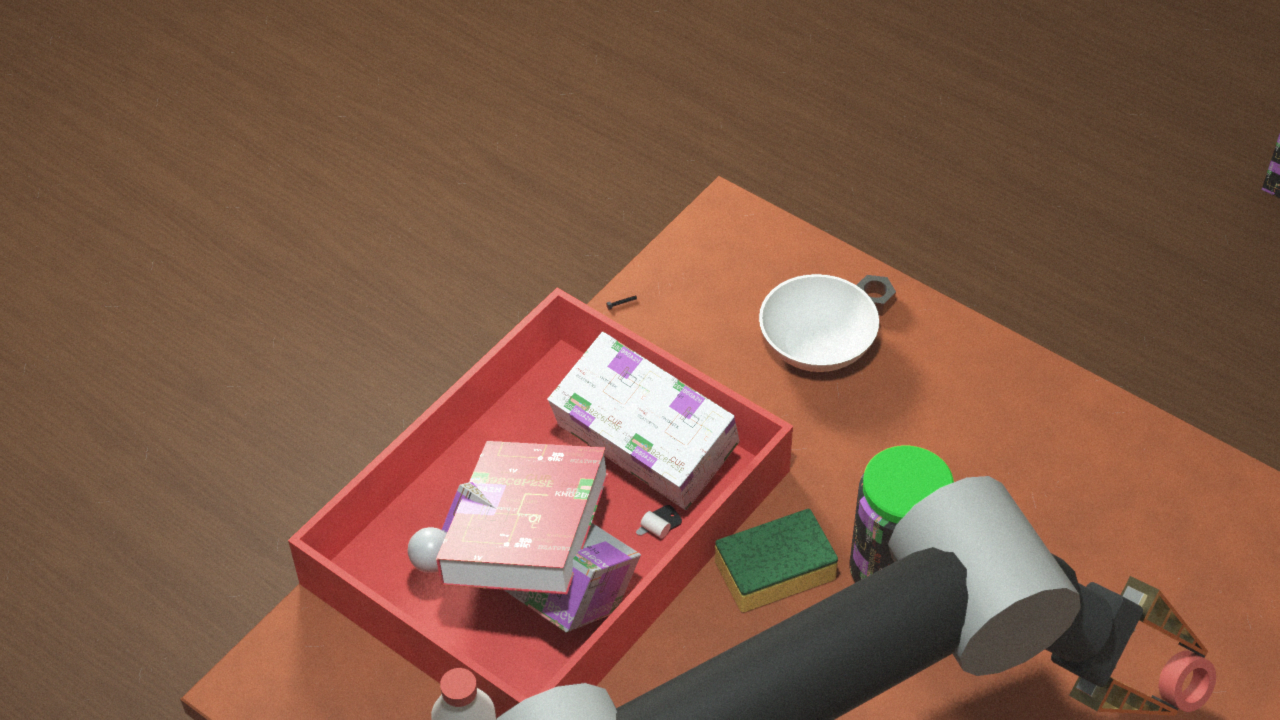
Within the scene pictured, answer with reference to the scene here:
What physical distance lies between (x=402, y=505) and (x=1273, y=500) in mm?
868

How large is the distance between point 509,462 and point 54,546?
1062 mm

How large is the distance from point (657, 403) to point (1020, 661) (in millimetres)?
514

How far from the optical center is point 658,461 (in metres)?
1.940

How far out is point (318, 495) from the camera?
2.787 m

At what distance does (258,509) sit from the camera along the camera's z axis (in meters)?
2.773

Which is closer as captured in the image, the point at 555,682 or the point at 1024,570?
the point at 1024,570

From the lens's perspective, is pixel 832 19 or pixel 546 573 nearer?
pixel 546 573

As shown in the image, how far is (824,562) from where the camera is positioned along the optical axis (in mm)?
1921

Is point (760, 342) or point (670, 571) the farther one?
point (760, 342)

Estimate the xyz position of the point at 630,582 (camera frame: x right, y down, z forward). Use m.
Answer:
(-0.009, 0.215, 1.949)

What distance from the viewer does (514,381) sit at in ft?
6.903

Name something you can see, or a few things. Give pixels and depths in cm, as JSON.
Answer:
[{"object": "cap", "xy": [655, 524], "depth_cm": 196.9}, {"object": "bowl", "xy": [818, 322], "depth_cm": 215.5}]

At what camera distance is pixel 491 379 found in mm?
2060

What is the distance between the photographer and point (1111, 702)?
168.4cm

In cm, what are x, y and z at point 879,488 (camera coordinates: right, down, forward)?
(21.9, 11.7, 183.9)

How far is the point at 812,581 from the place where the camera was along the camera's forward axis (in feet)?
6.347

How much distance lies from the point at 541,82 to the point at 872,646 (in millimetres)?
1980
